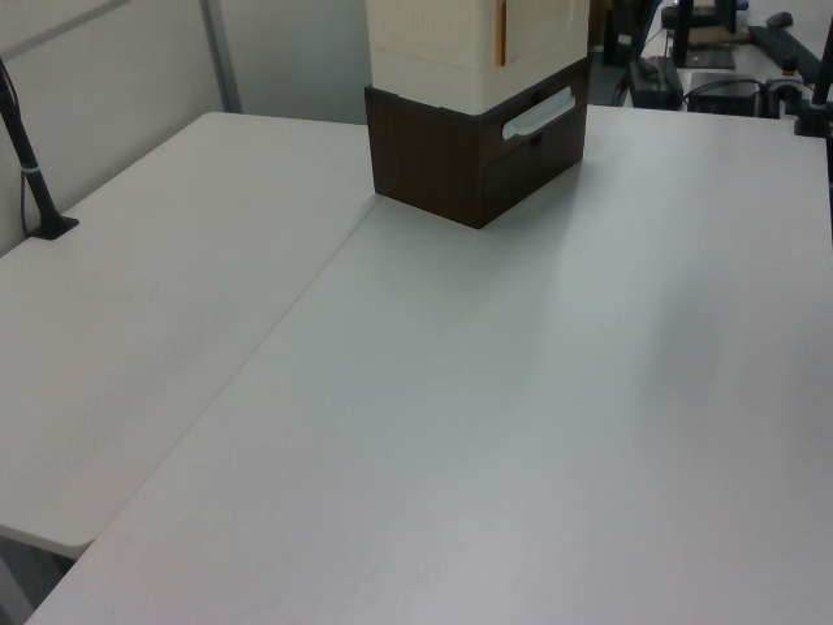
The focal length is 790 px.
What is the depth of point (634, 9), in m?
0.982
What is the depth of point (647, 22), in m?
1.060
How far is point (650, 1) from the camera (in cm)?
102.8
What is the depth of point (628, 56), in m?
1.053
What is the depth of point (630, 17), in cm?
99.2
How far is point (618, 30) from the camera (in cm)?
102.4
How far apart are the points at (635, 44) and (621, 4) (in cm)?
8.2
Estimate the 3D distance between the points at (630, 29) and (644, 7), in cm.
3.3
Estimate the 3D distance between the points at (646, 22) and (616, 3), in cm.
9.5
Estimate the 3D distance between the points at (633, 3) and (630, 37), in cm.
6.4
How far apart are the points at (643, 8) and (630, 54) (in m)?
0.063
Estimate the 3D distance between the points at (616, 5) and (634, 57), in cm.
10.4
